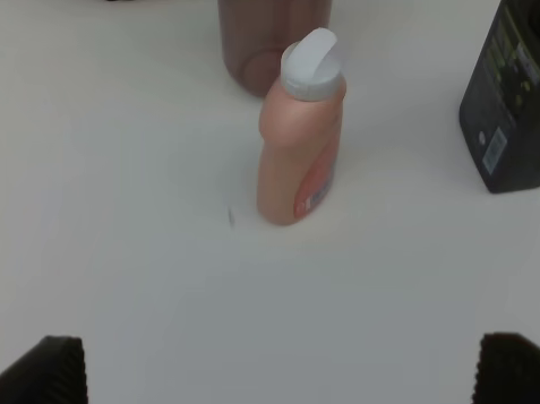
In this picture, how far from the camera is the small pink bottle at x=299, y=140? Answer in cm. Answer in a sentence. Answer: The camera is separated from the small pink bottle at x=299, y=140 by 32.5 centimetres.
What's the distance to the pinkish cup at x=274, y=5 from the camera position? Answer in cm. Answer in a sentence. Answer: From where the picture was taken, the pinkish cup at x=274, y=5 is about 36.6 centimetres away.
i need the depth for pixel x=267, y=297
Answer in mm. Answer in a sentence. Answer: Along the camera's viewing axis, pixel x=267, y=297 is 378 millimetres out.
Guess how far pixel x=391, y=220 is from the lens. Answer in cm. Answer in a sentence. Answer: Pixel x=391, y=220 appears at a camera distance of 40.8 centimetres.
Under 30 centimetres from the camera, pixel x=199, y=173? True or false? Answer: False.
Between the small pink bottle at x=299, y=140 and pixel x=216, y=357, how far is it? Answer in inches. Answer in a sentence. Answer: The estimated distance from the small pink bottle at x=299, y=140 to pixel x=216, y=357 is 4.8 inches.
